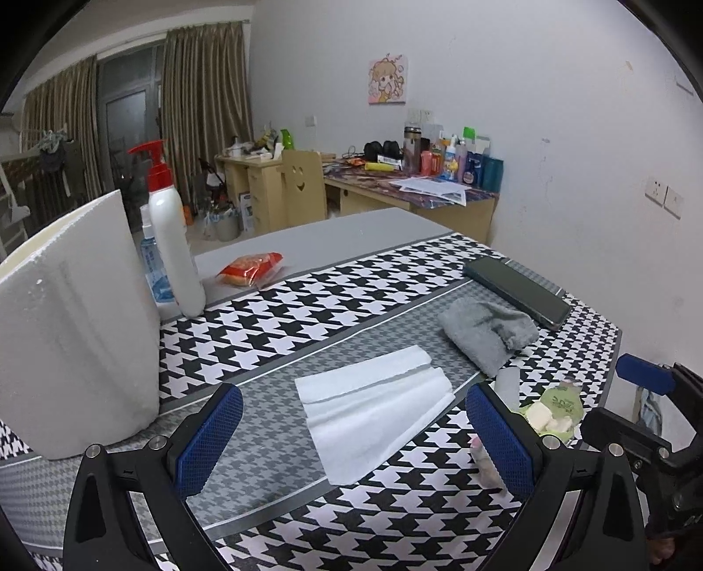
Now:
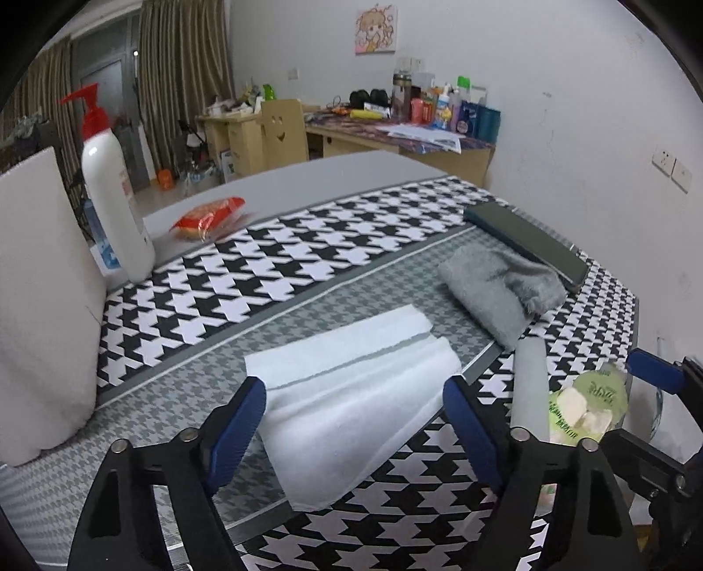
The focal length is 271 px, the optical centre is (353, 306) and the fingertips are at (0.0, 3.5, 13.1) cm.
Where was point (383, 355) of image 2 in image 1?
[396, 380]
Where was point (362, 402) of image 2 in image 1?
[380, 411]
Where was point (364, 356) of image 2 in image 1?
[382, 380]
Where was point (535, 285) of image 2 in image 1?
[512, 328]
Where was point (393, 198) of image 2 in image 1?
[404, 257]
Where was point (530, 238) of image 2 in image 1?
[518, 288]
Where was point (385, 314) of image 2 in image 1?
[398, 351]
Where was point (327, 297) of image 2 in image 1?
[353, 338]
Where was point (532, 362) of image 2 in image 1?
[507, 386]
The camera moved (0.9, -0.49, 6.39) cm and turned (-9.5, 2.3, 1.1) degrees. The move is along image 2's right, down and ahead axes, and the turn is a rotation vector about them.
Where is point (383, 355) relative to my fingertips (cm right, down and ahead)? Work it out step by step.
Match in image 1: (396, 380)
Lens distortion: too large to triangulate
Estimated depth: about 14.8 cm
Right of the camera = (x - centre x) * depth / focal length = (383 - 353) * 14.8 / 271 = 1.6 cm
Down from the camera = (y - centre y) * depth / focal length = (355 - 306) * 14.8 / 271 = 2.7 cm
From the fingertips = (right, down, depth) - fingertips = (1.6, 2.7, 14.8) - (0.0, 3.5, 13.1) = (1.6, -0.8, 1.7) cm
Would the fingertips close on that exact spot? no
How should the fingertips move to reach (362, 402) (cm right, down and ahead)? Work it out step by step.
Match in image 1: (380, 411)
Lens distortion: too large to triangulate
Estimated depth: about 12.5 cm
Right of the camera: about 0.4 cm
Down from the camera: about 4.6 cm
From the fingertips = (right, down, depth) - fingertips = (0.4, 4.6, 12.5) - (0.0, 3.5, 13.1) = (0.4, 1.1, -0.6) cm
Would the fingertips close on that exact spot? yes
